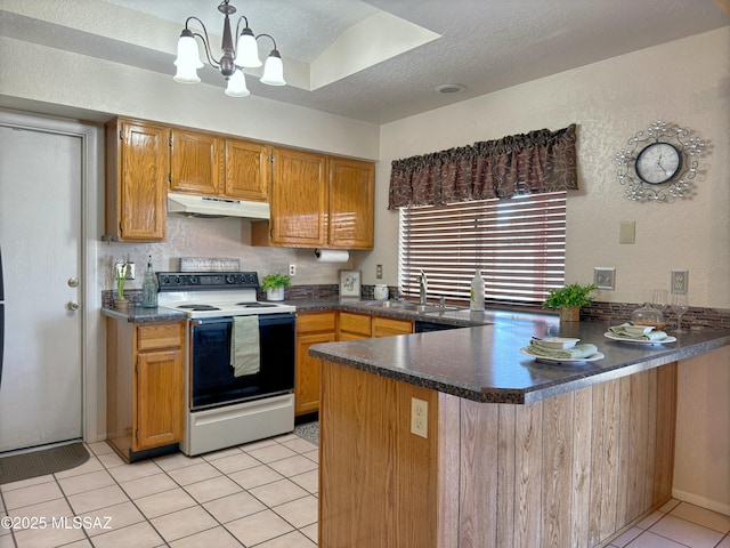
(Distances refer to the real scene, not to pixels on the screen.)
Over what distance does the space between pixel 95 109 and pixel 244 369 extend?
1830mm

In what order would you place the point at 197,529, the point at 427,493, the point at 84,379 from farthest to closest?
the point at 84,379 > the point at 197,529 > the point at 427,493

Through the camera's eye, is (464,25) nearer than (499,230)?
Yes

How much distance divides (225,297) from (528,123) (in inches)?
98.0

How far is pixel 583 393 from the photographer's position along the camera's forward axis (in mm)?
2021

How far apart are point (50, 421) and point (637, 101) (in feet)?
13.3

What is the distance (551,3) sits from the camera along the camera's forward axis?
2.30m

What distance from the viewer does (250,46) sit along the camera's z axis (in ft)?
7.40

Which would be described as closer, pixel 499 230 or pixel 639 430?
pixel 639 430

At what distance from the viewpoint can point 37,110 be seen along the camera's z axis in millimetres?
3072

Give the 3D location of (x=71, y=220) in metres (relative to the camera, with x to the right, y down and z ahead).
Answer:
(-1.93, -0.35, 3.33)

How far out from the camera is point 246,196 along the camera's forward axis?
3730 mm

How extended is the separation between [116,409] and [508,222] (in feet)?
9.47

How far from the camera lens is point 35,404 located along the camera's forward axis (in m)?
3.24

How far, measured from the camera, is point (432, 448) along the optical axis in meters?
1.50

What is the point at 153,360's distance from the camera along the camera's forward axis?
3037mm

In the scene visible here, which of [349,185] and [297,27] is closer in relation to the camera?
[297,27]

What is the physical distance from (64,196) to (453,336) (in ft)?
8.80

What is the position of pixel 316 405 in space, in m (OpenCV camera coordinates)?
(-0.36, 0.99, 3.82)

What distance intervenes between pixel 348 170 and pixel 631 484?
3.07 m

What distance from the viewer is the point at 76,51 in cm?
293

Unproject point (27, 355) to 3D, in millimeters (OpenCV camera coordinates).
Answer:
(-2130, 515, 3203)

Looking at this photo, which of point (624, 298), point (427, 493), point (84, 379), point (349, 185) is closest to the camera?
point (427, 493)
